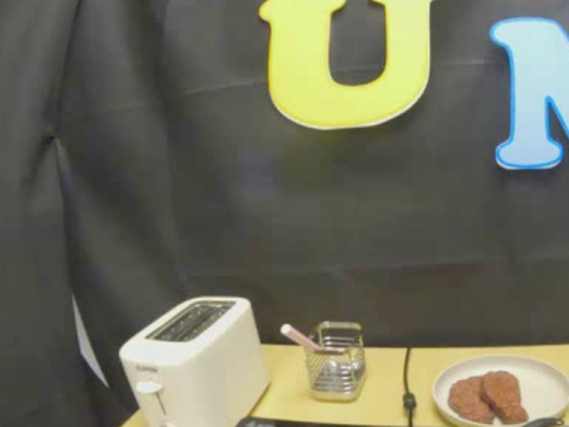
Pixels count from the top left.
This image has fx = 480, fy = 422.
Depth reading at the surface at 459,222 (cm)? A rough figure will do. -> 79 cm
please estimate depth for the surface at 417,418
Answer in cm. A rough figure will do. -> 61 cm
Let me check the distance from the surface at 467,41 to the surface at 459,222. Answer in cm. A rough figure will do. -> 38 cm
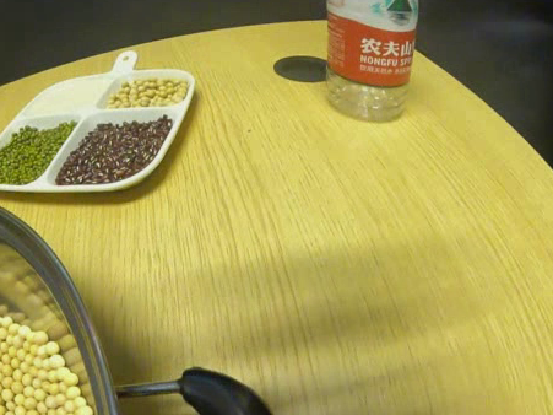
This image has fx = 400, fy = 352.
Depth reading at the surface at 269,89 (cm)? A rough figure will do. -> 34 cm
please estimate depth for the surface at 254,159
Answer in cm. A rough figure will do. -> 26 cm
Let me check the distance from the surface at 356,43 to the surface at 254,159. Answer in cm. A rough figure will do. -> 12 cm
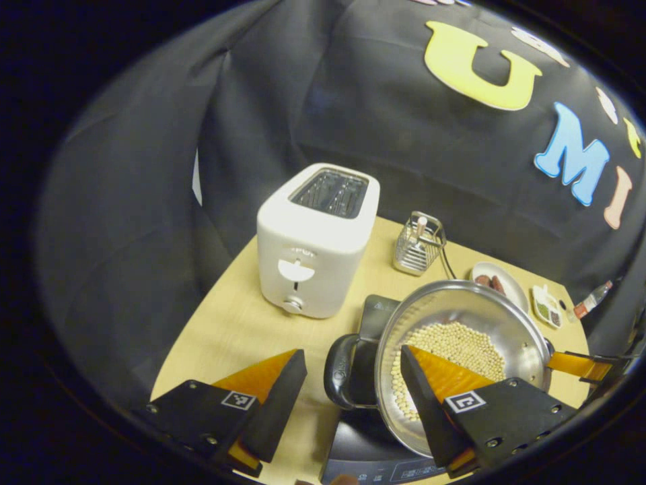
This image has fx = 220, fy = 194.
Depth reading at the surface at 270,125 (cm)? A rough figure will do. -> 45 cm
please estimate depth for the surface at 270,401
Answer in cm. A rough figure will do. -> 7 cm
Let me check the distance from the surface at 460,103 to the surface at 270,401. Answer in cm. A rough figure will do. -> 57 cm
